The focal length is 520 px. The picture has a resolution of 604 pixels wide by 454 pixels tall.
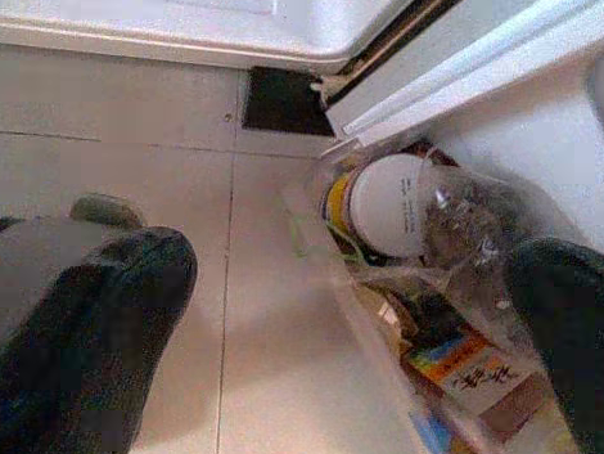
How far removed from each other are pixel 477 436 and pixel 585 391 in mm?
254

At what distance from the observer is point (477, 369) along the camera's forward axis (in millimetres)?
337

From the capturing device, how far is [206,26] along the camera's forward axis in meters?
0.493

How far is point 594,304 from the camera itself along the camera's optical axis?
0.079 metres

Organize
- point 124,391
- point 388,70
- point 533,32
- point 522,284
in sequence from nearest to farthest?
point 124,391, point 522,284, point 533,32, point 388,70

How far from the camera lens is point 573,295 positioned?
0.275 ft

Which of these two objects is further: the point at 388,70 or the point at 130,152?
the point at 130,152

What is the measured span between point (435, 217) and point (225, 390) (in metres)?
0.340

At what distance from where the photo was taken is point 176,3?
1.593 feet

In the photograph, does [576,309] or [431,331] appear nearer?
[576,309]

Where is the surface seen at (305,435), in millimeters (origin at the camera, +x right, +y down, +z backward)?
(3, 232, -596)

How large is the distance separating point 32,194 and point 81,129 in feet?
0.277

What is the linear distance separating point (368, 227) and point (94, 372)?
0.340 m

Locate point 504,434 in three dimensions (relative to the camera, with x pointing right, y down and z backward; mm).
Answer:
(116, 118, -302)

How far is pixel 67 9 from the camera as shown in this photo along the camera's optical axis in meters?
0.468

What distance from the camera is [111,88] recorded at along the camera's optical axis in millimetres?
554

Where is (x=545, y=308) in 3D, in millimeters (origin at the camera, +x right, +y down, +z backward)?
(43, 14, -93)

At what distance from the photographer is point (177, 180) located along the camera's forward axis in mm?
577

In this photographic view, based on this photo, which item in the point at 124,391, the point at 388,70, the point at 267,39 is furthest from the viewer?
the point at 267,39

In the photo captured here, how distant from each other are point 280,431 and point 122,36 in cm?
44.5

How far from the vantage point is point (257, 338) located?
59.6 cm

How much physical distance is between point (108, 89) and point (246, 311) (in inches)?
11.26

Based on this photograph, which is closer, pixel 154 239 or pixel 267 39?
pixel 154 239
